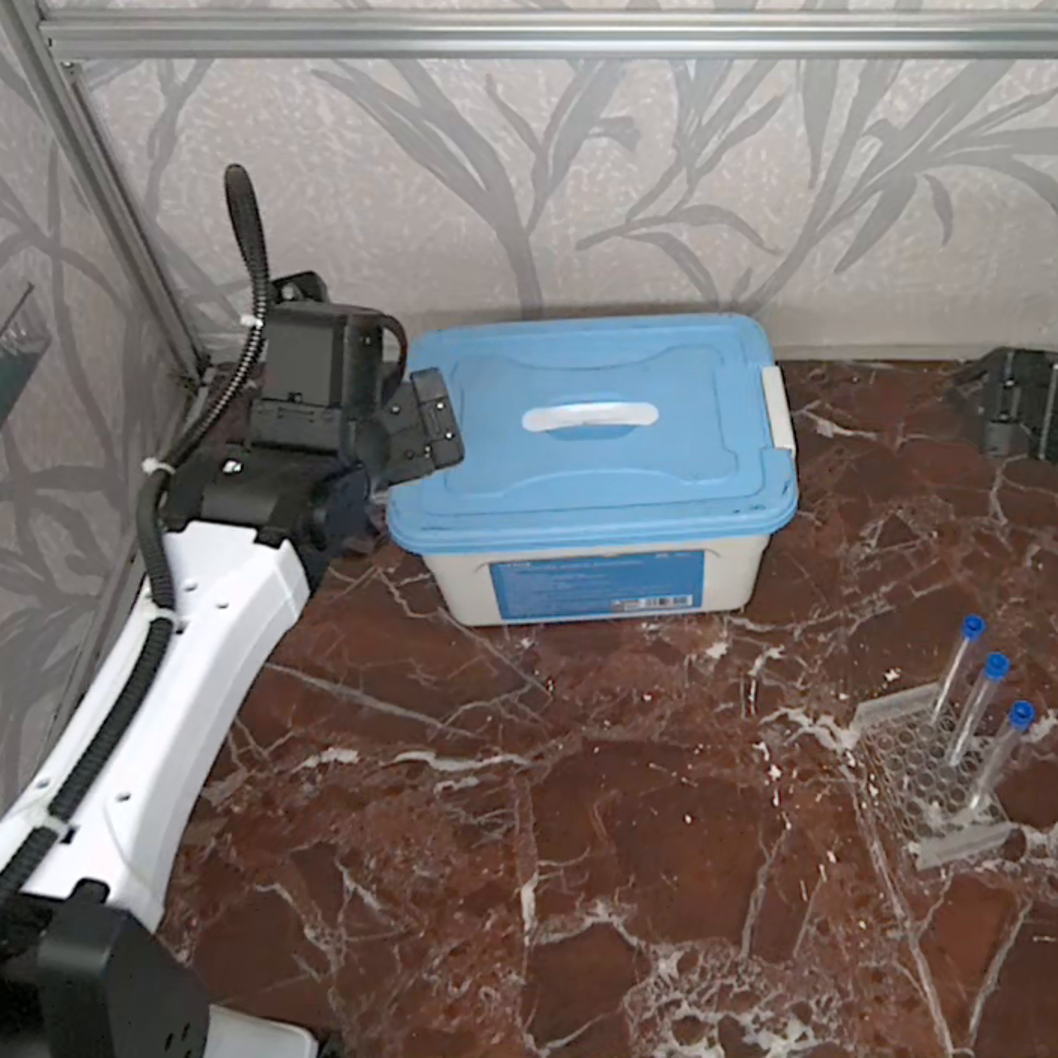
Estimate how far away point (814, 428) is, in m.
1.178
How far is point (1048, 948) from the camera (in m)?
0.844
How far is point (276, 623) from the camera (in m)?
0.535
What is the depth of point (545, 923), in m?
0.852
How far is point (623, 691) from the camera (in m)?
0.981
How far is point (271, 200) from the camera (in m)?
1.120
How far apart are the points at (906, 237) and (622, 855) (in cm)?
68.5
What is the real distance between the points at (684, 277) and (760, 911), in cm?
64.8
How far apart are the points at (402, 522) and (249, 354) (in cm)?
29.0
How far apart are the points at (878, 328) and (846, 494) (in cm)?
22.3
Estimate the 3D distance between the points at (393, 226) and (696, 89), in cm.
34.8
